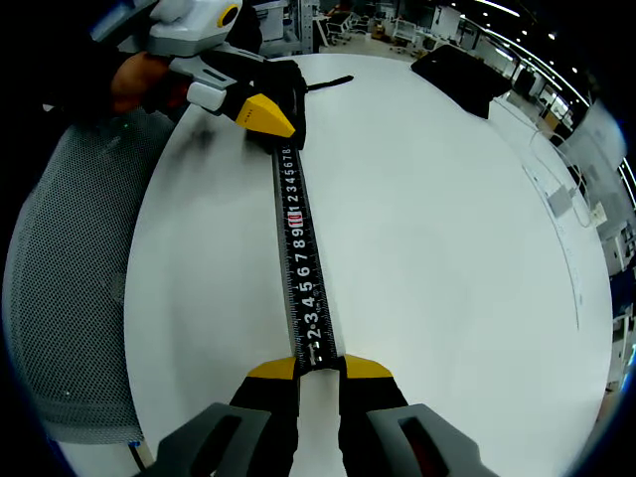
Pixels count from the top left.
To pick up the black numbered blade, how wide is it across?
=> It measures about 2 cm.
